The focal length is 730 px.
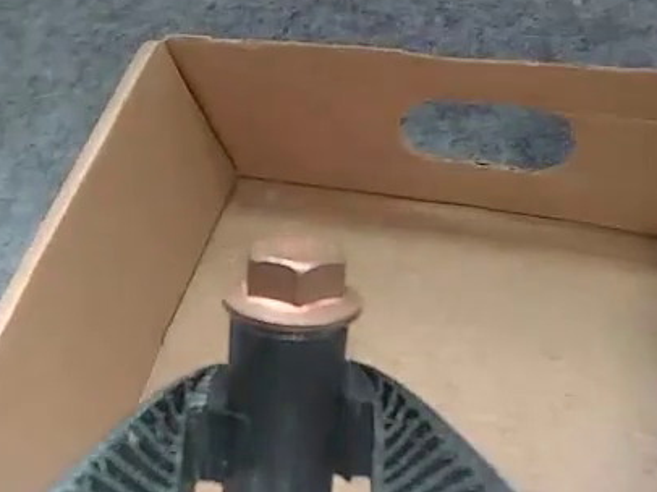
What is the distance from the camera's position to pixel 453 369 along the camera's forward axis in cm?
22.1

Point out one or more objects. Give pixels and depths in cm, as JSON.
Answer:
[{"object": "cardboard box", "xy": [52, 347], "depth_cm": 19.7}]

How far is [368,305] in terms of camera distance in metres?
0.238

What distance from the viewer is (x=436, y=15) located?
0.977 feet

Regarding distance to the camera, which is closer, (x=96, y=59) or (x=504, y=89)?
(x=504, y=89)

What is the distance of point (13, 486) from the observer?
188 mm

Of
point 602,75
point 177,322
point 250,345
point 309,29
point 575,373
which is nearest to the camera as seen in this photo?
point 250,345

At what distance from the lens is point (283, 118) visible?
23.8cm

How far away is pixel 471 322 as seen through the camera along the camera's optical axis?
0.744ft

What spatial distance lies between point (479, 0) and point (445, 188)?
100mm

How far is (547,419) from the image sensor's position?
0.208 metres

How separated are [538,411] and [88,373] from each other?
0.129 metres

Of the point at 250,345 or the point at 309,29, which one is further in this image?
the point at 309,29

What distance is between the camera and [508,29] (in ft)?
0.933

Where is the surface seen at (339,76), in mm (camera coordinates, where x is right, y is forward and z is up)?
(3, 213, 49)

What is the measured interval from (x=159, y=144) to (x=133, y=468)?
0.149 m

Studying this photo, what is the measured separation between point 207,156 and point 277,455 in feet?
0.534

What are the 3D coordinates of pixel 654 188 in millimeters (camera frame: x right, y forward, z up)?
(95, 212, 17)
